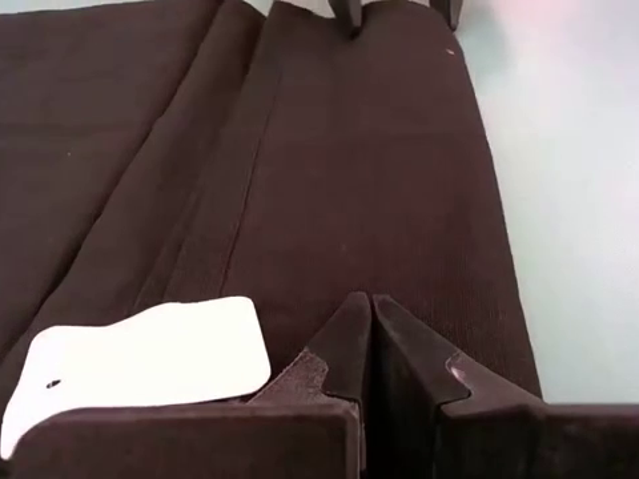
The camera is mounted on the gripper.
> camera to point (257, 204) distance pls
Looks like 161 millimetres.
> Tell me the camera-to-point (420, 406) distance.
Looks like 65 millimetres.
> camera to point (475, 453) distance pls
I'd say 48 millimetres.
